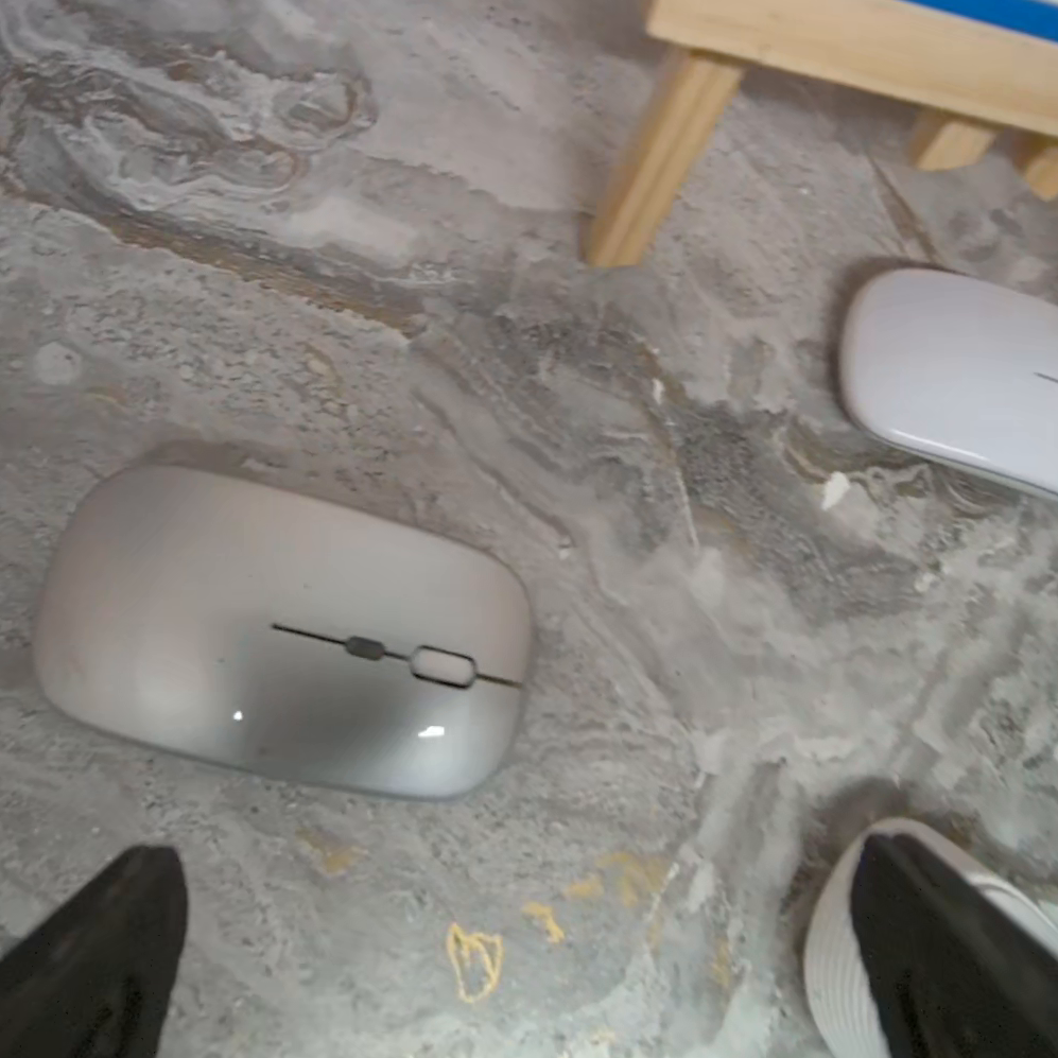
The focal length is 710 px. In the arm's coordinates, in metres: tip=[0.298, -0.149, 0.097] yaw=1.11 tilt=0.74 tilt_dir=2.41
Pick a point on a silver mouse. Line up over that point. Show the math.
Silver mouse: pixel (272, 634)
Where the gripper would land: (450, 776)
Error right in the picture ≈ -0.039 m
Error up in the picture ≈ 0.029 m
Picture right, in the arm's axes = (cos(yaw), sin(yaw)) = (cos(1.11), sin(1.11)) = (0.445, 0.896)
Picture up, in the arm's axes = (-sin(yaw), cos(yaw)) = (-0.896, 0.445)
Move = error right × picture right + error up × picture up = -0.039 × (0.445, 0.896) + 0.029 × (-0.896, 0.445) = (-0.043, -0.022) m
Goal = tip + move = (0.298, -0.149) + (-0.043, -0.022) = (0.255, -0.171) m
Length of the move = √((-0.043)² + (-0.022)²) = 0.048 m
Lined up to begin with (within 0.02 m)? 0.048 ≥ 0.02, so no
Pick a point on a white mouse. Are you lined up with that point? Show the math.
White mouse: pixel (986, 381)
Where the gripper would land: (450, 776)
Error right in the picture ≈ 0.148 m
Error up in the picture ≈ 0.093 m
Picture right, in the arm's axes = (cos(yaw), sin(yaw)) = (cos(1.11), sin(1.11)) = (0.445, 0.896)
Picture up, in the arm's axes = (-sin(yaw), cos(yaw)) = (-0.896, 0.445)
Move = error right × picture right + error up × picture up = 0.148 × (0.445, 0.896) + 0.093 × (-0.896, 0.445) = (-0.017, 0.174) m
Goal = tip + move = (0.298, -0.149) + (-0.017, 0.174) = (0.281, 0.025) m
Length of the move = √((-0.017)² + 0.174²) = 0.175 m
Lined up (within 0.02 m)? 0.175 ≥ 0.02, so no
